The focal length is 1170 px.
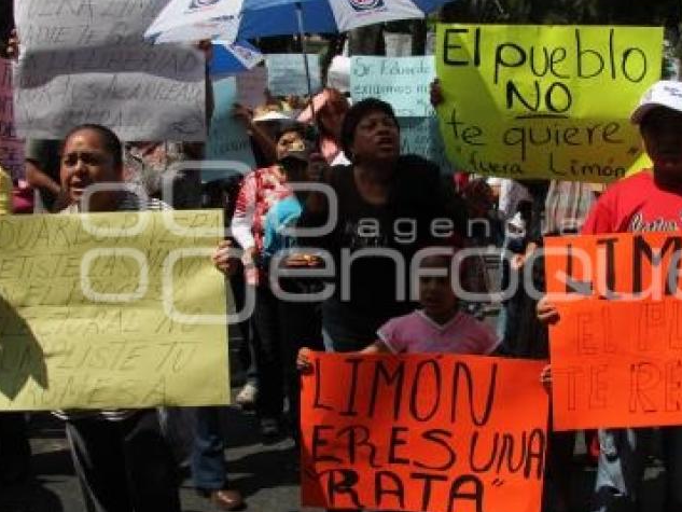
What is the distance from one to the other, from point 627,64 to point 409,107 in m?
2.61

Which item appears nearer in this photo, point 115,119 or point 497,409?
point 497,409

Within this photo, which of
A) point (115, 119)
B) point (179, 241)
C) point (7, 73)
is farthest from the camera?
point (7, 73)

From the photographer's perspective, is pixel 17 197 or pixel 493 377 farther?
pixel 17 197

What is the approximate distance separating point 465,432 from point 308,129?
259 cm

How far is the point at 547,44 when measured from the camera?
16.7ft

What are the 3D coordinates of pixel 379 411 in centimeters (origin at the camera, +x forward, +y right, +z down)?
(389, 13, 51)

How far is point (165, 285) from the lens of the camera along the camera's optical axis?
3.82 meters

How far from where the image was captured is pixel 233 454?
6.21m

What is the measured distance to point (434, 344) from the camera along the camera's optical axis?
3.99 meters

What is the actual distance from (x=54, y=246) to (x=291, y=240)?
2198mm

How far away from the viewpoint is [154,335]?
3800 mm

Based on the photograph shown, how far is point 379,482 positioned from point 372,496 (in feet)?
0.17

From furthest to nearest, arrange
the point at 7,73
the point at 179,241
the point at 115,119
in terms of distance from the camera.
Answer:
1. the point at 7,73
2. the point at 115,119
3. the point at 179,241

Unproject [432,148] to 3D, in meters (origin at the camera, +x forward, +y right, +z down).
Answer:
(6.81, 0.53, -0.63)

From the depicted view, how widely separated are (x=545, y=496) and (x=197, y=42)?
2609 millimetres

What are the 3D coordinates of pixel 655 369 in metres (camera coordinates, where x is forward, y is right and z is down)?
(3.74, 1.01, 0.36)

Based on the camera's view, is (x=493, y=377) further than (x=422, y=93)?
No

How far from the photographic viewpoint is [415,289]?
4.28 meters

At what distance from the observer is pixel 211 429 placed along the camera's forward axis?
207 inches

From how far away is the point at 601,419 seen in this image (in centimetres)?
371

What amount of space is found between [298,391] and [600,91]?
2049 mm

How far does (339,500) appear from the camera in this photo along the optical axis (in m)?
3.90
